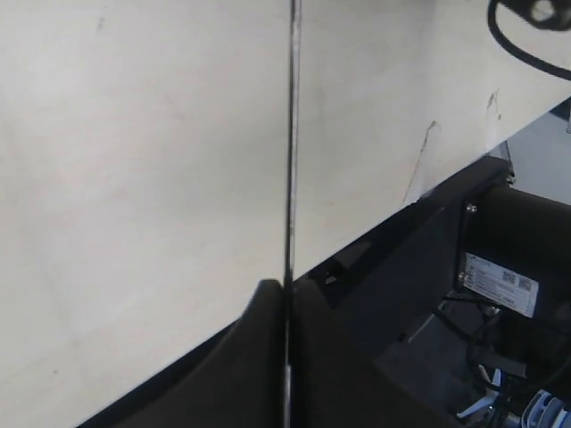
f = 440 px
- What's the camera's distance to the spot at pixel [37, 148]?
a: 54.4 cm
b: 29.1 cm
c: 15.5 cm
d: 8.3 cm
- c
- Guess how far the spot at pixel [112, 59] is from the lens.
a: 16.5 cm
b: 10.1 cm
c: 3.7 cm
d: 6.1 cm
- a
- The spot at pixel [473, 200]: more than 70 cm from the lens or not?
a: No
b: Yes
- a
- Tell me the distance from the viewpoint to the spot at pixel [238, 193].
a: 14.4 cm
b: 6.1 cm
c: 22.2 cm
d: 9.4 cm
- c
- Are the camera and the spot at pixel [169, 209] separated by more than 40 cm?
a: Yes
b: No
- b
- Please tell me the depth of the spot at pixel [24, 354] as seen from the camera.
a: 25.6 cm
b: 11.2 cm
c: 16.9 cm
d: 38.5 cm
- c
- From this vantage point, how far off is the spot at pixel [294, 30]?
a: 22.1 cm
b: 7.3 cm
c: 10.6 cm
d: 15.3 cm
- a
